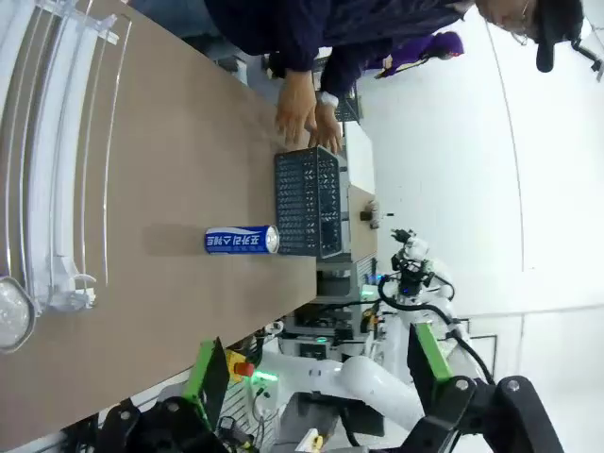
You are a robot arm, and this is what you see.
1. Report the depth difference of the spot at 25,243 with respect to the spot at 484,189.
-352 cm
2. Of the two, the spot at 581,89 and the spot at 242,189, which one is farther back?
The spot at 581,89
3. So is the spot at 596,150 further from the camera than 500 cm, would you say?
No
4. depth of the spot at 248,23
63 cm
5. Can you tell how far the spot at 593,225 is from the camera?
320 cm
